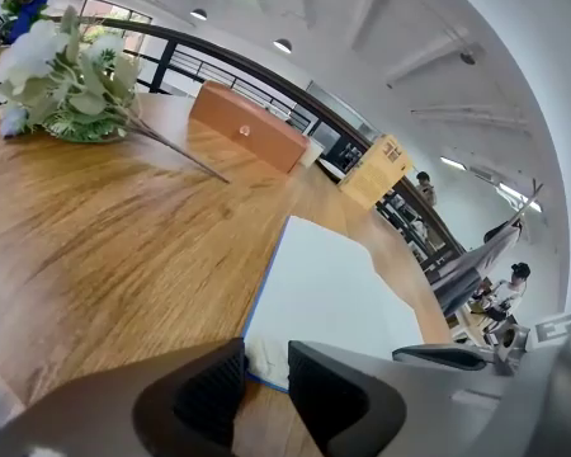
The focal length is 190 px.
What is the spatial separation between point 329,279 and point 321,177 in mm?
468

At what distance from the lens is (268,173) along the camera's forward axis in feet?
1.107

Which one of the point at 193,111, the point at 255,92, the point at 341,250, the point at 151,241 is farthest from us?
the point at 255,92

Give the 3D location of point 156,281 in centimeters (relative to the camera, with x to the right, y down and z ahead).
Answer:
(-7.7, 3.1, 9.7)

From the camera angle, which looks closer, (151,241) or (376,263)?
(151,241)

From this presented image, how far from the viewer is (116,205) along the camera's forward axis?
111 millimetres

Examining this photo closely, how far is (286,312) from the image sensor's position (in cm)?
13.8

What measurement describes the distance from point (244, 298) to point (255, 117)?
33.7 cm

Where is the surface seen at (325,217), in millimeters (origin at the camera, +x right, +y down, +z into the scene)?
(74, -20, 352)

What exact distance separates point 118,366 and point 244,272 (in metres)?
0.104

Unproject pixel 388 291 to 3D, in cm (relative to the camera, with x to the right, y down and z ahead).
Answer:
(17.8, 10.3, 29.8)

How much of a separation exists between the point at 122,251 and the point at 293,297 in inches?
5.19

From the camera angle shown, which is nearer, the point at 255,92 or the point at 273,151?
the point at 273,151

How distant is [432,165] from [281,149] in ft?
22.001

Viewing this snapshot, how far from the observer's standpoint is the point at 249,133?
351 mm

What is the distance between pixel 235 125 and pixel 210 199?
0.773 ft

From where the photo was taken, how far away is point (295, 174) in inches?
17.13

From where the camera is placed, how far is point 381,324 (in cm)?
20.5

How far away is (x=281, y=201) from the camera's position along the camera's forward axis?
283 mm

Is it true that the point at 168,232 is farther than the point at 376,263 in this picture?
No

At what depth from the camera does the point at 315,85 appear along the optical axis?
5026 millimetres

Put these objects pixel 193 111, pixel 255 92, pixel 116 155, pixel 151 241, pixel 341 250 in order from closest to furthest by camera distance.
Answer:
pixel 151 241, pixel 116 155, pixel 341 250, pixel 193 111, pixel 255 92

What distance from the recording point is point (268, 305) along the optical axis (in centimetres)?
13.3
